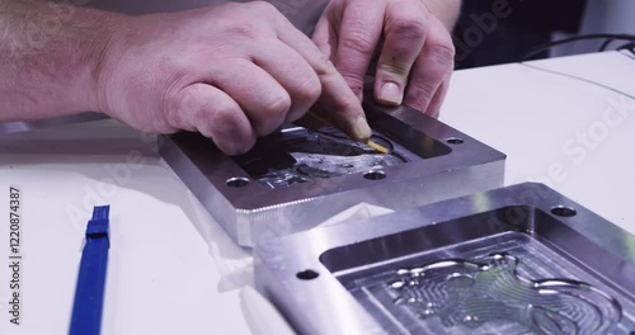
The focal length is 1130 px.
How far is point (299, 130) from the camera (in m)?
0.74
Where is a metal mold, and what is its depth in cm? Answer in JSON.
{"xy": [332, 173], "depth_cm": 67.0}
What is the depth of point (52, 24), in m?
0.75
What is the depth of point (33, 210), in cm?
66.1
